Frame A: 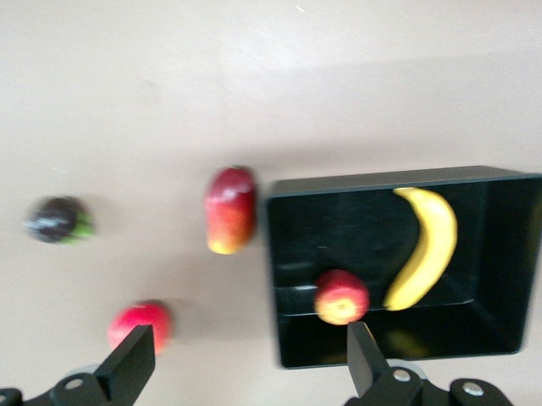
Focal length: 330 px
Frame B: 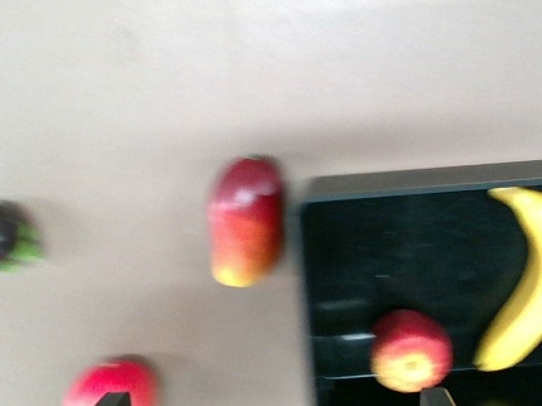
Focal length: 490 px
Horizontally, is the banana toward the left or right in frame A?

right

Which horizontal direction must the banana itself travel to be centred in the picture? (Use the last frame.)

left

